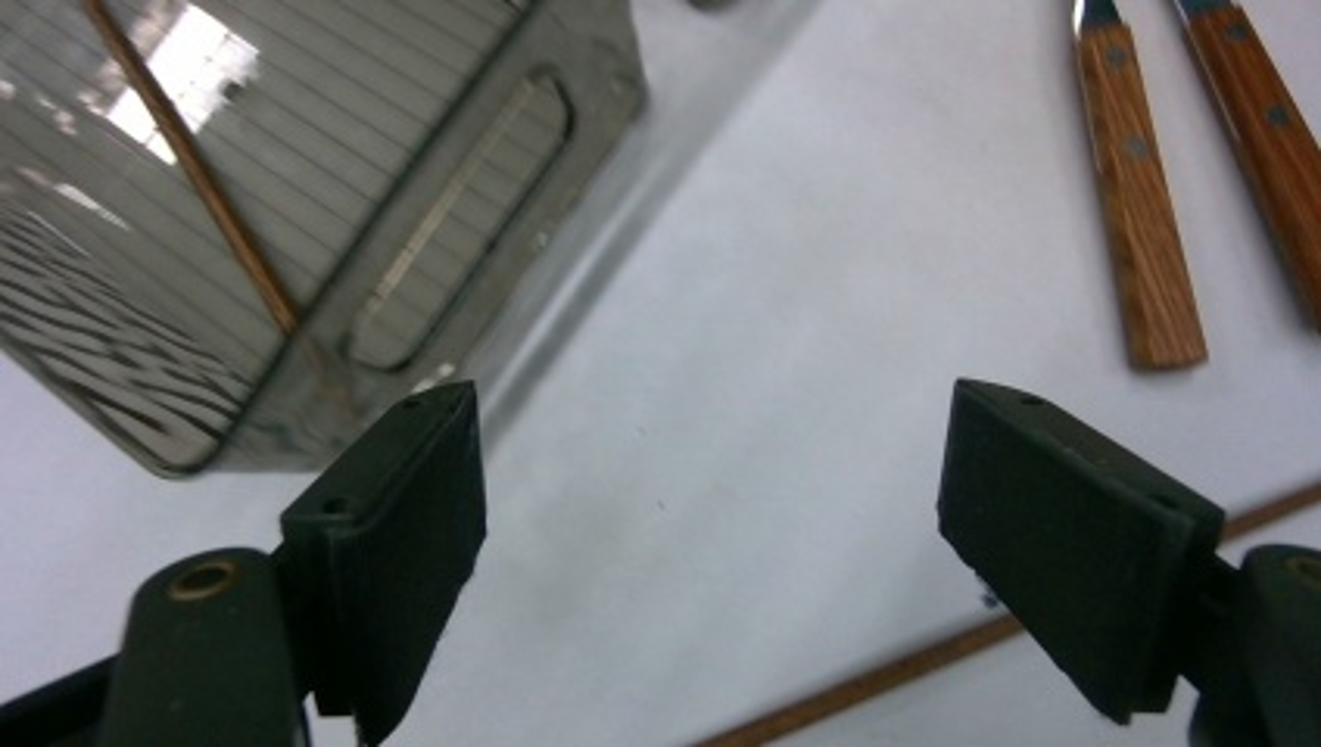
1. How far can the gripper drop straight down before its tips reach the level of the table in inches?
3.3 inches.
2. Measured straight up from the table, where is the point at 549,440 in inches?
0.0 inches.
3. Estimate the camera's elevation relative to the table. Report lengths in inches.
7.8 inches.
